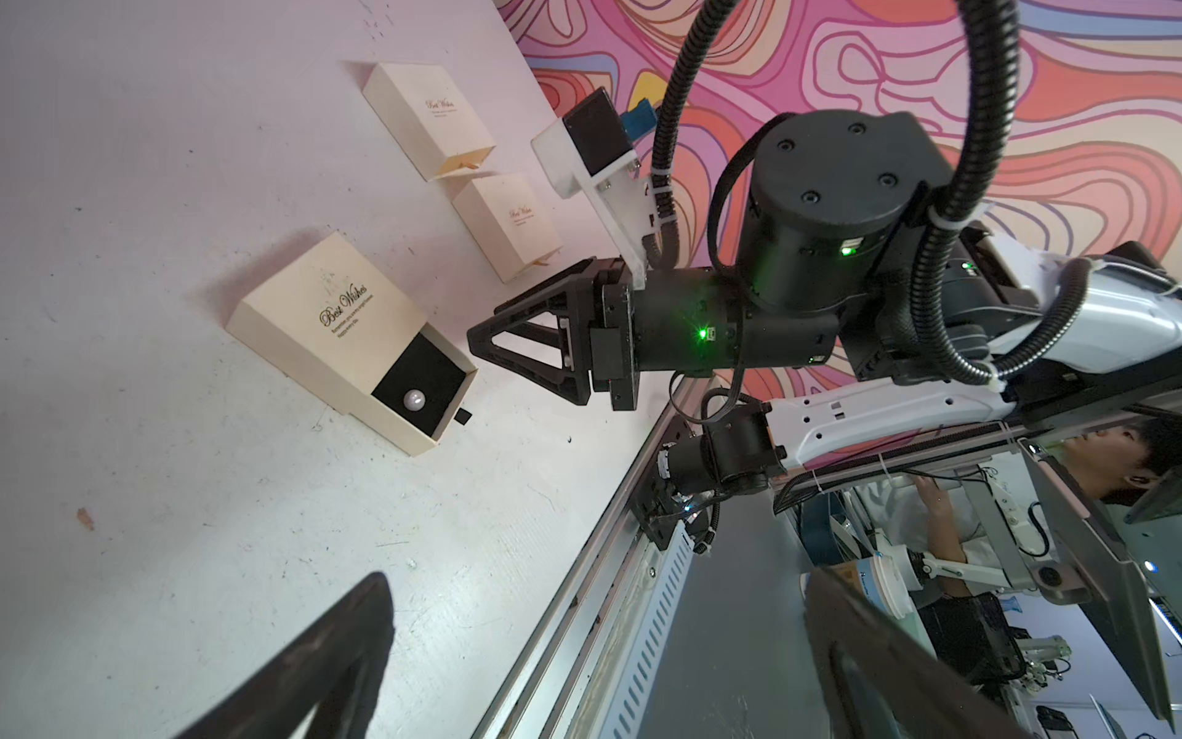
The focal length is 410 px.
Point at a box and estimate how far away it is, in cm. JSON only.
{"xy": [330, 321], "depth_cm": 25.1}
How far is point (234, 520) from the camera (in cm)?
21.2
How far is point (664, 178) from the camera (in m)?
0.190
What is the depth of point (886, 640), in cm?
7.1
